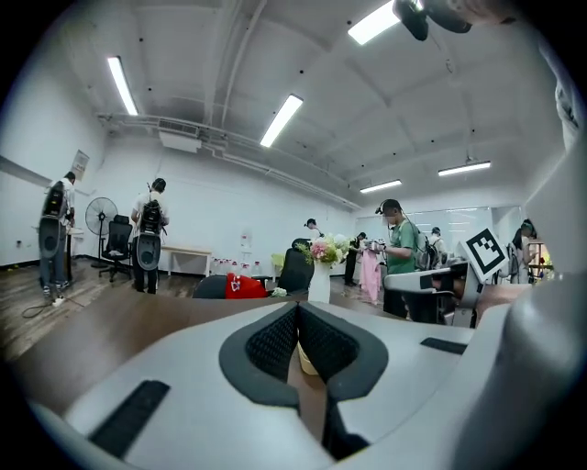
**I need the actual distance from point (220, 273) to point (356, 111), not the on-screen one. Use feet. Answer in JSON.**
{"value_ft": 13.9}

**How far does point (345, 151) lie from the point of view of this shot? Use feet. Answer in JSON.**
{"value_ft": 11.0}

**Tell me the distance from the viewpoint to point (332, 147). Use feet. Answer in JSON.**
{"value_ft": 10.2}

